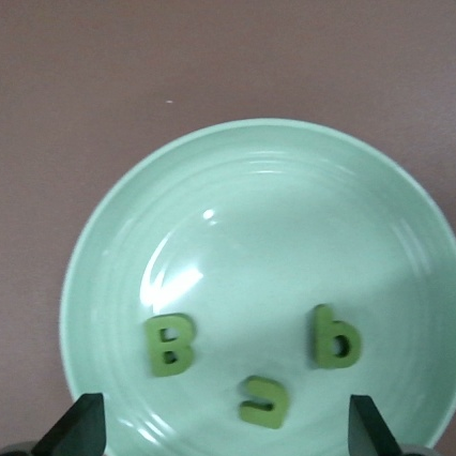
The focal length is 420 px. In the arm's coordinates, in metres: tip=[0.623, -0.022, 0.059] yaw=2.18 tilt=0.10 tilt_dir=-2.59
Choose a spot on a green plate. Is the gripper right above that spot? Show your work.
Green plate: at (251, 224)
Spot straight below the gripper: (233, 379)
Gap right in the picture ≈ 0.011 m
Gap up in the picture ≈ 0.082 m
Picture right, in the arm's axes = (cos(yaw), sin(yaw)) = (cos(2.18), sin(2.18)) = (-0.572, 0.820)
Picture up, in the arm's axes = (-sin(yaw), cos(yaw)) = (-0.820, -0.572)
Move = gap right × picture right + gap up × picture up = 0.011 × (-0.572, 0.820) + 0.082 × (-0.820, -0.572) = (-0.074, -0.038) m
Goal = tip + move = (0.623, -0.022) + (-0.074, -0.038) = (0.549, -0.060) m
Distance to move = √((-0.074)² + (-0.038)²) = 0.083 m
Lined up (within 0.02 m)? 0.083 ≥ 0.02, so no
